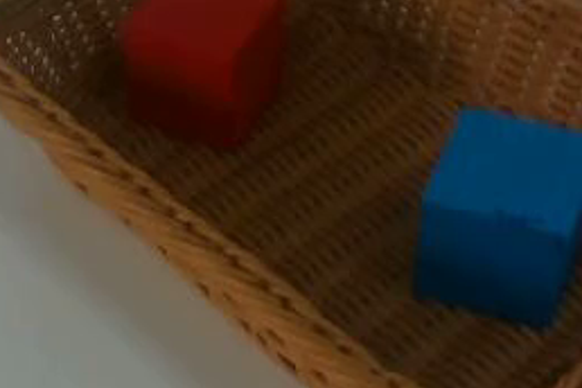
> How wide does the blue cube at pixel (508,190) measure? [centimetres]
Best guess: 5.1 cm.
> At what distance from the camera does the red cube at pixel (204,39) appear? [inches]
About 20.7 in from the camera.
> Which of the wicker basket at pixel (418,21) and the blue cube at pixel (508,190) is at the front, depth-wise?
The blue cube is nearer.
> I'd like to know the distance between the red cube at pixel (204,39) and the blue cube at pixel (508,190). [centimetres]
I'd say 13.4 cm.
